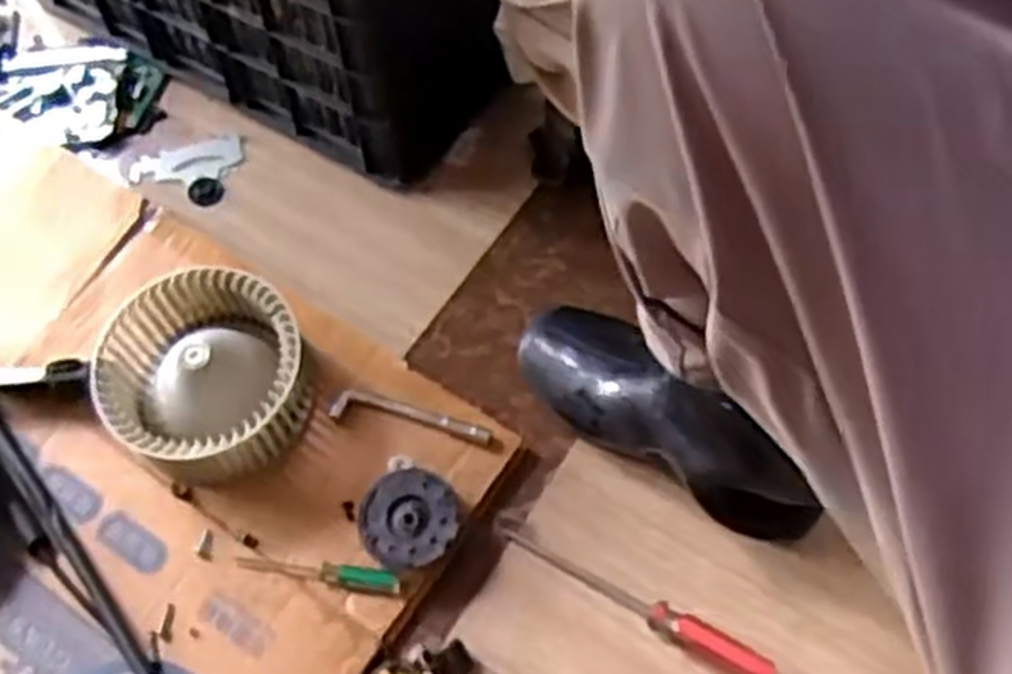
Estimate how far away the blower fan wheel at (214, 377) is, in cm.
78.6
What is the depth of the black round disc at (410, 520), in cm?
75.5
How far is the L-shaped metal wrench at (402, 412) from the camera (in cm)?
80.0
